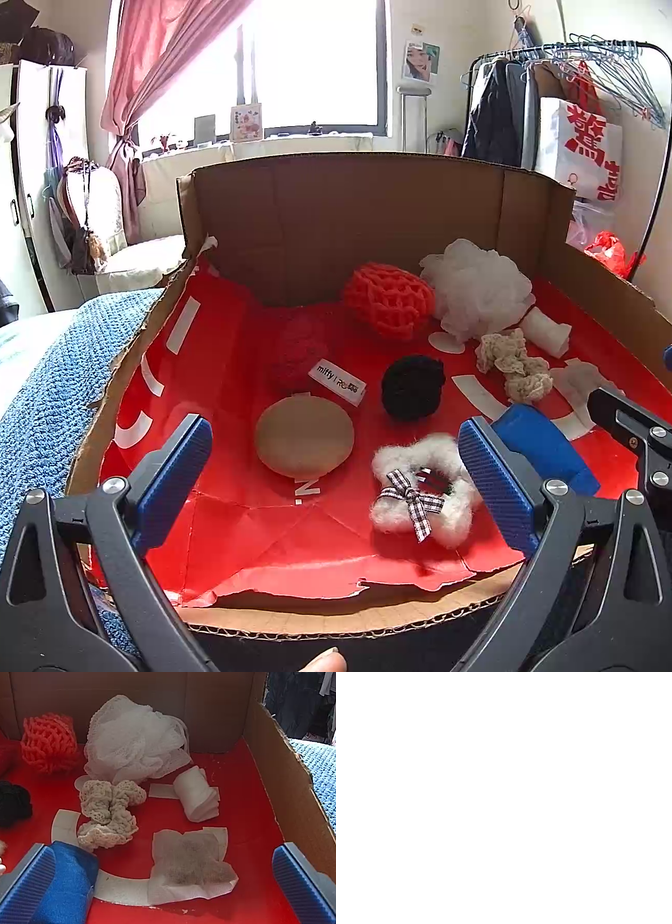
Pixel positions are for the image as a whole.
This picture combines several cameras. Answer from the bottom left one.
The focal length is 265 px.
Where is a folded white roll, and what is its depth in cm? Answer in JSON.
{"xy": [197, 796], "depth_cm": 20.9}
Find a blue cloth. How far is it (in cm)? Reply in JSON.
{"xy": [59, 906], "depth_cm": 12.1}
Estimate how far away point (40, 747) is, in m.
0.210
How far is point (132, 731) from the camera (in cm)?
21.6
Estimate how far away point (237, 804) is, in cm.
22.1
